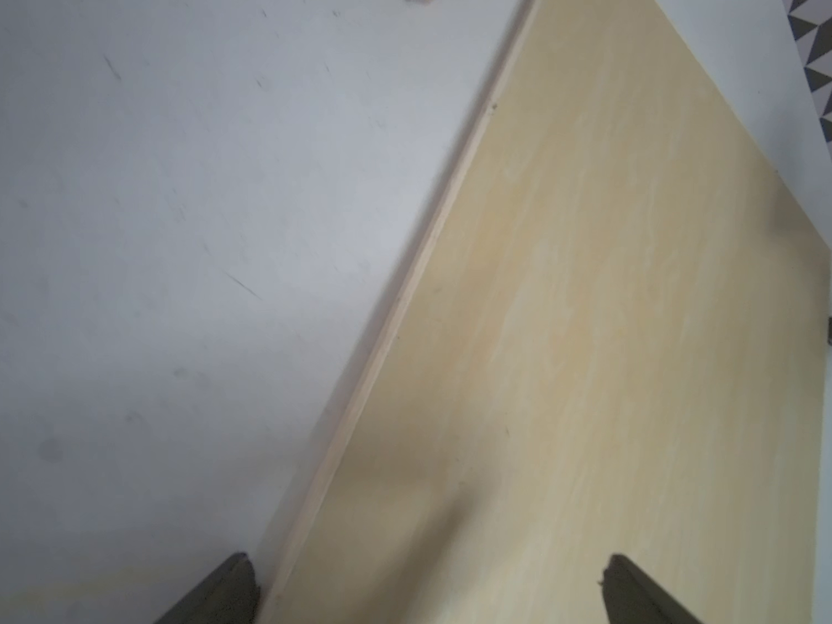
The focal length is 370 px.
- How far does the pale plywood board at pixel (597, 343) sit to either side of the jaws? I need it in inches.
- right: 3.2 in
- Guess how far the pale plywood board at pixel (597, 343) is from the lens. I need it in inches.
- 6.1 in
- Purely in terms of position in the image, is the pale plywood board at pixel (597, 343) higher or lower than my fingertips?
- higher
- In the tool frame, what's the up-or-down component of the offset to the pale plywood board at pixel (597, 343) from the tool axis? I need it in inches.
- up: 0.7 in
